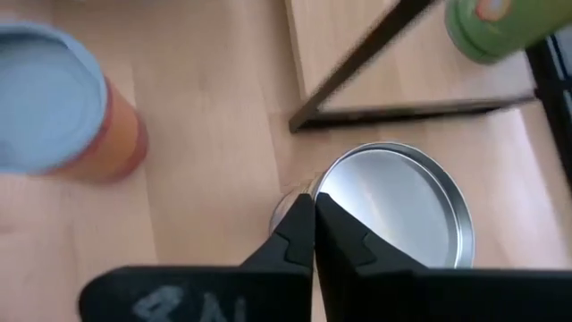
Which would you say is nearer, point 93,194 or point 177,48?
point 93,194

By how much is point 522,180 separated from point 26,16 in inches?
16.99

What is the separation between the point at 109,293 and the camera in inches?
1.33

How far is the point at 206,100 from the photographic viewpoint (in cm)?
21.8

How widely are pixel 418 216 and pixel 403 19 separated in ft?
0.27

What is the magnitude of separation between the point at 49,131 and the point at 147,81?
3.99 inches

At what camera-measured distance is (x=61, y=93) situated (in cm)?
12.4

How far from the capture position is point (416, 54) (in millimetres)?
219

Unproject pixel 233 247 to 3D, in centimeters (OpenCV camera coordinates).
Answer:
(-3.8, 6.0, 20.6)

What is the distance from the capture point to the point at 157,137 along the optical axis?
0.21 metres

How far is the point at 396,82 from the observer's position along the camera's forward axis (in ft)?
0.69

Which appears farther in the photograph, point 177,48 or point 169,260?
point 177,48

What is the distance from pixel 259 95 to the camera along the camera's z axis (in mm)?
229

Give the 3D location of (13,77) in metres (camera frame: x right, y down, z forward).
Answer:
(-0.115, -0.036, 0.121)

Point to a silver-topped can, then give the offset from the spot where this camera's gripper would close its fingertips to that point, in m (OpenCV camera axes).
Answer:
(402, 211), offset (0.041, 0.003, 0.020)

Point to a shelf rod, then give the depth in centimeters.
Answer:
[350,67], 12.6 centimeters

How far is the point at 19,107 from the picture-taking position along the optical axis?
0.12 m

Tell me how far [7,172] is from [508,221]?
354mm

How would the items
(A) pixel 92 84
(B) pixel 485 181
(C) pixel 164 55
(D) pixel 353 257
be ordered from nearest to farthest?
(D) pixel 353 257
(A) pixel 92 84
(C) pixel 164 55
(B) pixel 485 181
